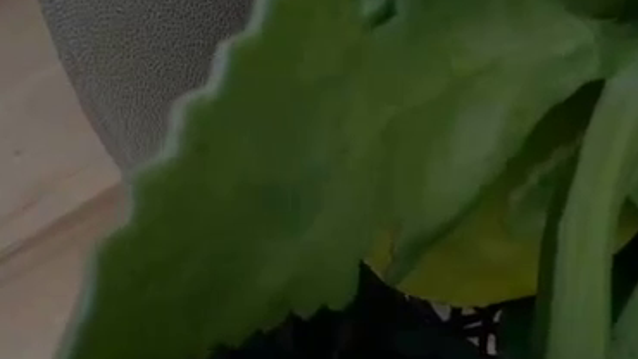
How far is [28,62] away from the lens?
17.6 centimetres

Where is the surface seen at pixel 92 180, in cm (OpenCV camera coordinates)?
(-8.2, 0.0, 19.4)

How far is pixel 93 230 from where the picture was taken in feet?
0.65

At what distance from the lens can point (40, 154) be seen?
18.5 centimetres

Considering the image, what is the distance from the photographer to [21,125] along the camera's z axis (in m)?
0.18

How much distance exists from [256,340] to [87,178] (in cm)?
14.2

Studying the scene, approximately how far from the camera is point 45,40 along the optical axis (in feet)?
0.58

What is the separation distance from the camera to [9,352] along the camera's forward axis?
20.3 cm

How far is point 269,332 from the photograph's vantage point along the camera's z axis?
7.5 cm

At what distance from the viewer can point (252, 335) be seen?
76 millimetres

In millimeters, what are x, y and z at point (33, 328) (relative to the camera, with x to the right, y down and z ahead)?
(-110, 58, 203)

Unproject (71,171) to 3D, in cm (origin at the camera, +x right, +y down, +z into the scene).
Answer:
(-8.8, -0.3, 19.1)

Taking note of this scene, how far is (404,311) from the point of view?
8.4 centimetres
